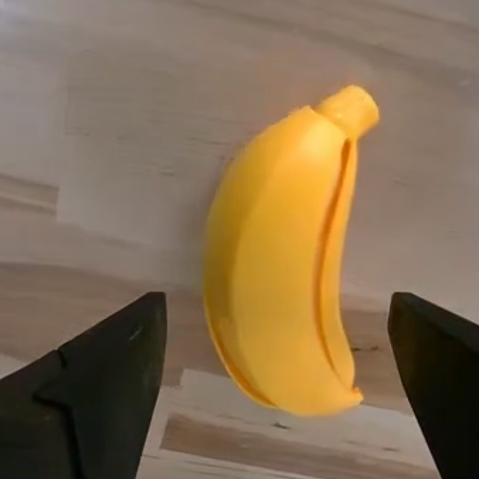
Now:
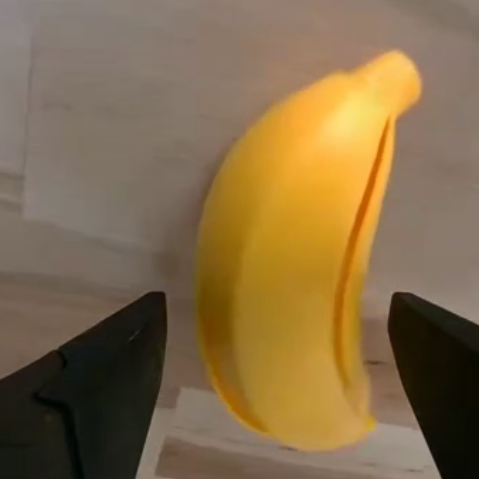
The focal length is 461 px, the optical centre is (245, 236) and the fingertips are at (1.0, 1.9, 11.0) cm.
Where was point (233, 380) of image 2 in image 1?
[236, 355]
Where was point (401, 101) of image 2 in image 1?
[362, 126]
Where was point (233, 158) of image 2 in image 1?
[230, 174]
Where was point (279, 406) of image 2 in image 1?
[277, 381]
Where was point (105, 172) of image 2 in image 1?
[125, 184]
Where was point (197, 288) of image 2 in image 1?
[203, 280]
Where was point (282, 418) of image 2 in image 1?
[279, 391]
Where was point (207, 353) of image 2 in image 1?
[214, 331]
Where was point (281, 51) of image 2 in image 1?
[263, 88]
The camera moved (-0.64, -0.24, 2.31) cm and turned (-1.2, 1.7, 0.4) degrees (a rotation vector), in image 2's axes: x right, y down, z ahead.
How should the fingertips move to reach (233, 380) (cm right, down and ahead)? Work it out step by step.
In image 1: (236, 355)
Lens distortion: small
Without the rotation = (236, 355) rotated by (1.2, -1.7, -0.4) degrees = (223, 345)
Shift in y = 345 - 380 = -35 px
Pixels from centre = 345 - 236 = 109 px
Depth = (focal length * move down - pixels from centre * move ahead) / shift = (461 * (-0.24) - 109 * 2.31) / (-35) = (-110.64 - 251.79) / (-35) = -362.43 / (-35) = 10.4 cm
Right of the camera = (x - centre x) * depth / focal length = (233 - 245) * 10.4 / 461 = -0.3 cm
Down from the camera = (y - centre y) * depth / focal length = (380 - 236) * 10.4 / 461 = 3.2 cm
Offset = (right, down, depth) - fingertips = (-0.3, 3.2, 10.4) - (1.0, 1.9, 11.0) = (-1.3, 1.3, -0.6) cm
Would closing now pinch that exact spot? maybe
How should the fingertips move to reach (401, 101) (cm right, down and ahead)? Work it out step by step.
In image 1: (362, 126)
Lens distortion: small
Without the rotation = (362, 126) rotated by (1.2, -1.7, -0.4) degrees = (347, 116)
Shift in x = 347 - 401 = -54 px
Pixels from centre = 347 - 245 = 102 px
Depth = (focal length * move right - pixels from centre * move ahead) / shift = (461 * (-0.64) - 102 * 2.31) / (-54) = (-295.04 - 235.62) / (-54) = -530.66 / (-54) = 9.8 cm
Right of the camera = (x - centre x) * depth / focal length = (401 - 245) * 9.8 / 461 = 3.3 cm
Down from the camera = (y - centre y) * depth / focal length = (101 - 236) * 9.8 / 461 = -2.9 cm
Offset = (right, down, depth) - fingertips = (3.3, -2.9, 9.8) - (1.0, 1.9, 11.0) = (2.3, -4.8, -1.2) cm
Would closing now pinch that exact spot? no
